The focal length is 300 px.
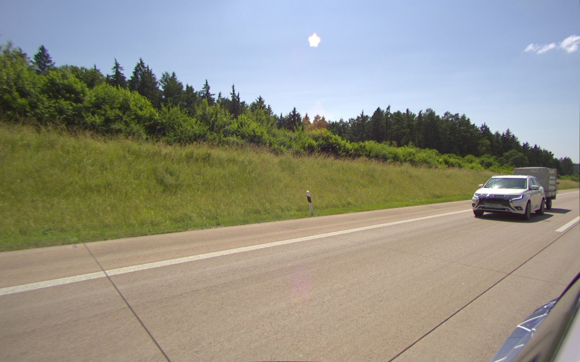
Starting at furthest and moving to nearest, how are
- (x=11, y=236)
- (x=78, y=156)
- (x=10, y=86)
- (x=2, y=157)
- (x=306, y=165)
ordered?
(x=306, y=165) > (x=10, y=86) > (x=78, y=156) > (x=2, y=157) > (x=11, y=236)

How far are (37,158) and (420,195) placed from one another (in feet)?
74.9

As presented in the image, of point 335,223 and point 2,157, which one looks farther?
point 2,157

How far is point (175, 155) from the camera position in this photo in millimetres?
15593

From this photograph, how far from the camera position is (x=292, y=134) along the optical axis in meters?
29.0

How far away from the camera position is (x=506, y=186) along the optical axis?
39.3ft

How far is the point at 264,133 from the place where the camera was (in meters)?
24.8

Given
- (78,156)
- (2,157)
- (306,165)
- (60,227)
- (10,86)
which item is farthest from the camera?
(306,165)

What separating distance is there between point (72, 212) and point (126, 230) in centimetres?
286

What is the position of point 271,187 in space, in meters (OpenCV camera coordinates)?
(-0.78, 0.52, 16.33)

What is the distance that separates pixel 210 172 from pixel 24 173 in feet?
23.9

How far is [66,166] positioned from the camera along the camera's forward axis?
1181 centimetres

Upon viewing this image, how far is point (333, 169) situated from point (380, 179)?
4.27m

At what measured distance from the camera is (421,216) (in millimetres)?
11655

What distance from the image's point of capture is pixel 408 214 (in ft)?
40.4

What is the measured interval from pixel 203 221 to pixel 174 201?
6.50 feet

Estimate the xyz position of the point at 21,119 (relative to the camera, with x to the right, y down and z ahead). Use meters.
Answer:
(-13.05, -2.78, 14.79)

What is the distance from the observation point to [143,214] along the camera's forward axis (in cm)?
1020

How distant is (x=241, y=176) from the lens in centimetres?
1647

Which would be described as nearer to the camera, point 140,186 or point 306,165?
point 140,186

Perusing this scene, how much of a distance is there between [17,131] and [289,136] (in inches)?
817

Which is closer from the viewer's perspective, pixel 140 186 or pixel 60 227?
pixel 60 227

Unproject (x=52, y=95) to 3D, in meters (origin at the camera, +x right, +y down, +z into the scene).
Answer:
(-12.18, -4.11, 15.64)
